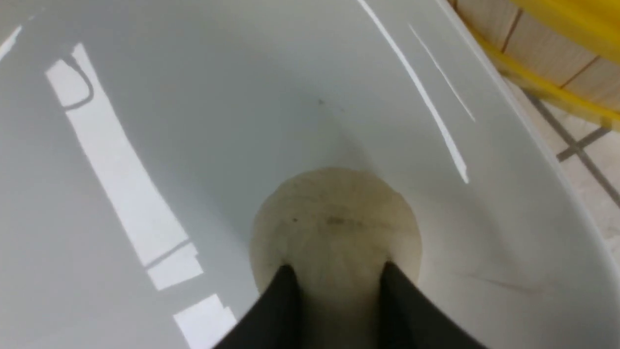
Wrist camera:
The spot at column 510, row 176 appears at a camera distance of 12.5 centimeters.
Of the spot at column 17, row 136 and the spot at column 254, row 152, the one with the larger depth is the spot at column 17, row 136.
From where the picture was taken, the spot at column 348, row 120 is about 14.9 centimeters away.
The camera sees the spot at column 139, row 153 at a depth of 17.5 centimeters.
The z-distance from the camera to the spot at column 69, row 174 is 18.4 centimeters.
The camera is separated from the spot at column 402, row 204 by 14.0 centimeters.
